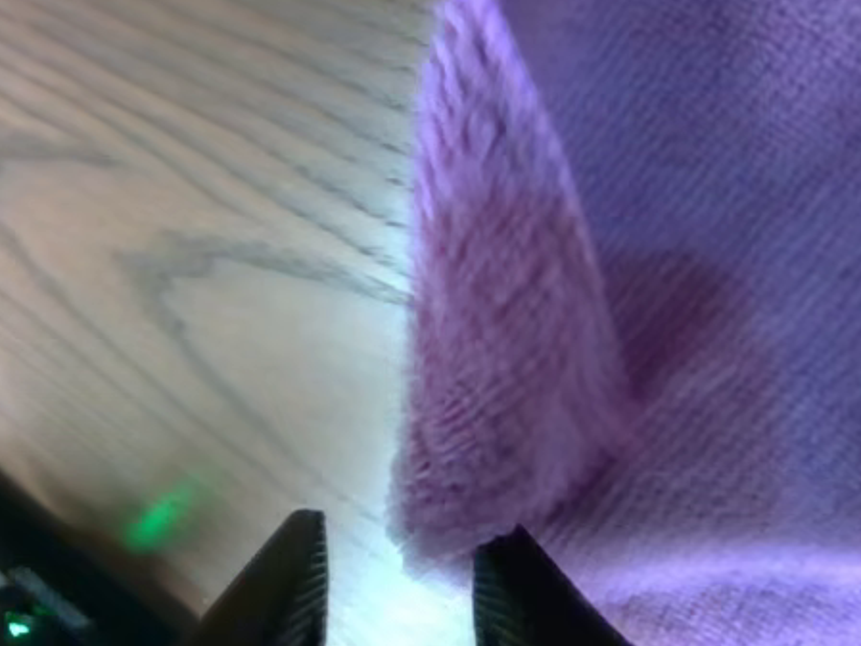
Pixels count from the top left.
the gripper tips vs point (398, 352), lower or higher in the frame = lower
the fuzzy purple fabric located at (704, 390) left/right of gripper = right
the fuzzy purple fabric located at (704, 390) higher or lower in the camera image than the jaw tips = higher
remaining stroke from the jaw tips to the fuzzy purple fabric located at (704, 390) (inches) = 1.0
